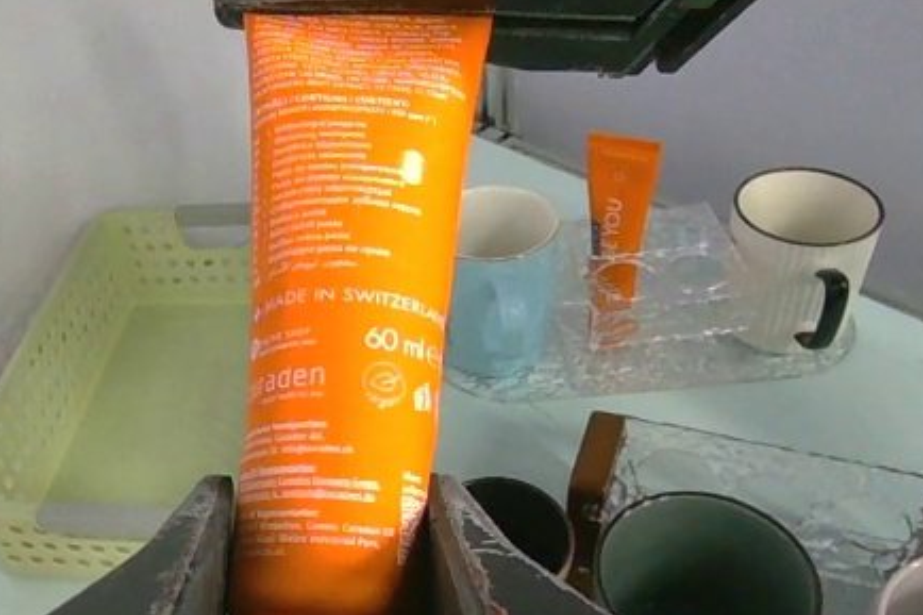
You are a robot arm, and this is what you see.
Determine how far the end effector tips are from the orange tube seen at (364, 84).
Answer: 0.068 meters
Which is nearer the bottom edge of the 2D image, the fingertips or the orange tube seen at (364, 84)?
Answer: the fingertips
